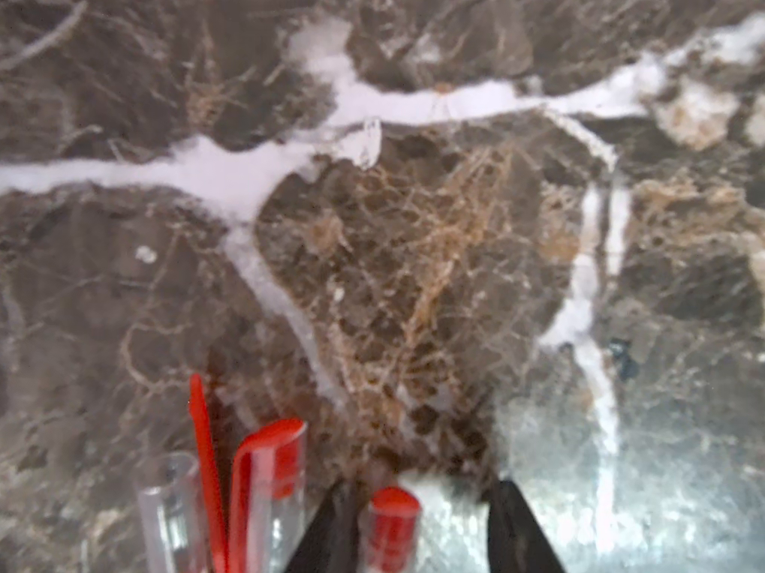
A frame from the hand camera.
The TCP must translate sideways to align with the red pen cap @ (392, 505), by 6 millimeters to the left.
